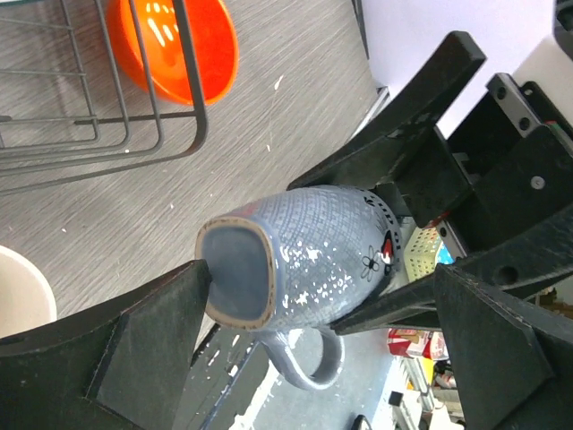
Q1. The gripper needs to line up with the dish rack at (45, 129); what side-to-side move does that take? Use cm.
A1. 19.6 centimeters left to line up with the dish rack at (45, 129).

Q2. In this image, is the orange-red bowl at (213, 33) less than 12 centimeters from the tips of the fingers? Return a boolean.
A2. false

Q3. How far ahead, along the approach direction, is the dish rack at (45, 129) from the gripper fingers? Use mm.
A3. Close to 141 millimeters.

